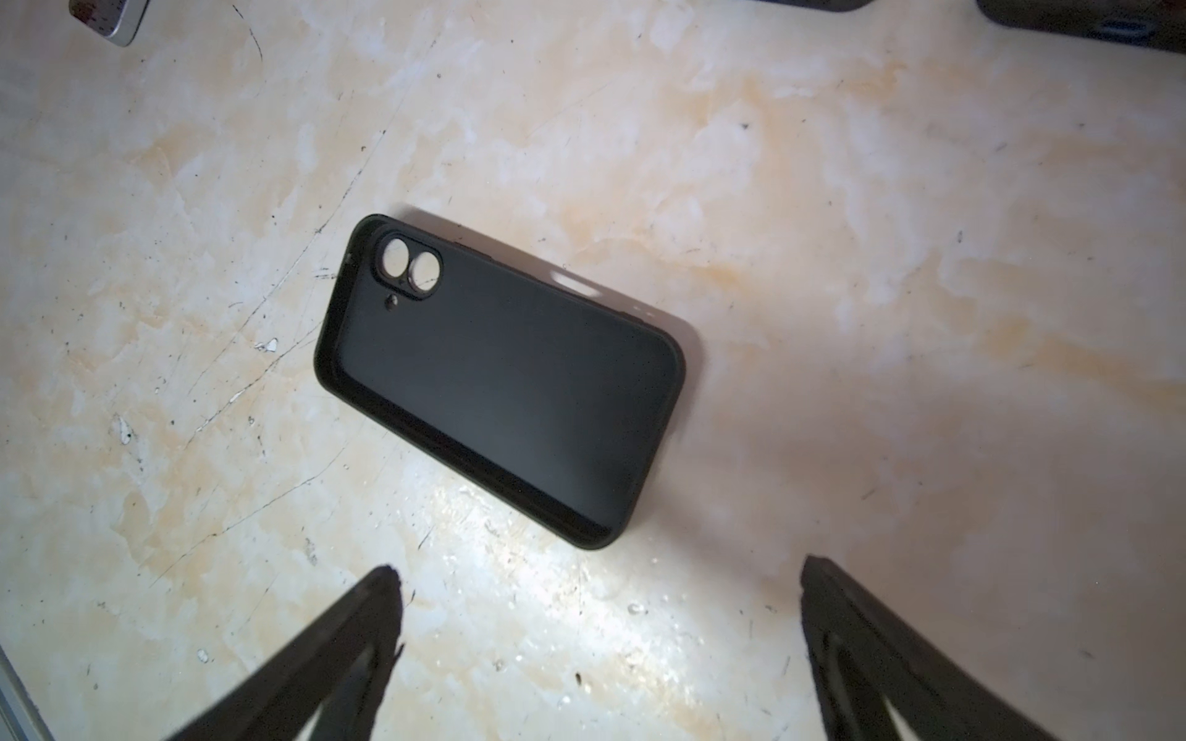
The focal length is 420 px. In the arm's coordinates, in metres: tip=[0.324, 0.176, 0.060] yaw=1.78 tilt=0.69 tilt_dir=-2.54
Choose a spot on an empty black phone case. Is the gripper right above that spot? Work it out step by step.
Empty black phone case: pixel (500, 378)
Where the gripper would land: (640, 544)
Offset right in the image: about -0.053 m
Offset up in the image: about 0.054 m
Image right, in the arm's axes = (cos(yaw), sin(yaw)) = (cos(1.78), sin(1.78)) = (-0.208, 0.978)
Image up, in the arm's axes = (-sin(yaw), cos(yaw)) = (-0.978, -0.208)
Move = offset right * image right + offset up * image up = -0.053 * (-0.208, 0.978) + 0.054 * (-0.978, -0.208) = (-0.042, -0.063) m
New position = tip + move = (0.324, 0.176) + (-0.042, -0.063) = (0.282, 0.113) m
Distance to move = sqrt((-0.042)^2 + (-0.063)^2) = 0.076 m
Lined up (within 0.02 m)? 0.076 >= 0.02, so no
